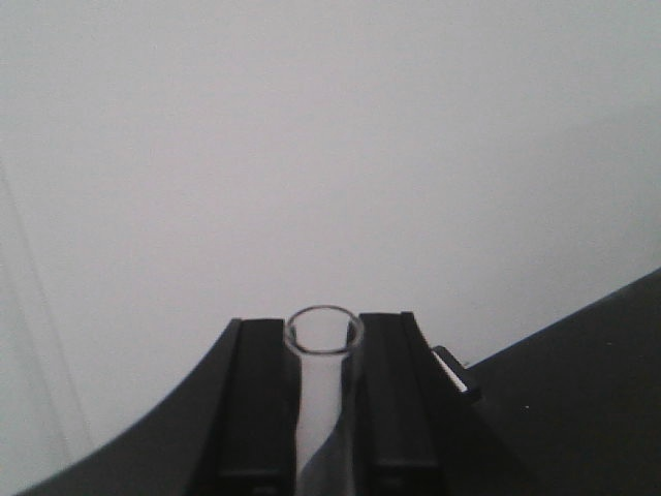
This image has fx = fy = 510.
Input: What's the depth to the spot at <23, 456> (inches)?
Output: Around 23.6 in.
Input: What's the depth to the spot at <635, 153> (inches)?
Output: Around 46.3 in.
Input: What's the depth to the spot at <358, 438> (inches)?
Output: Around 3.6 in.
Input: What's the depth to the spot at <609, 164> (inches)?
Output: Around 44.4 in.
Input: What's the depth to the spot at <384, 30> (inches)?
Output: Around 31.8 in.
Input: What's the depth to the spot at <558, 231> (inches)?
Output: Around 41.6 in.
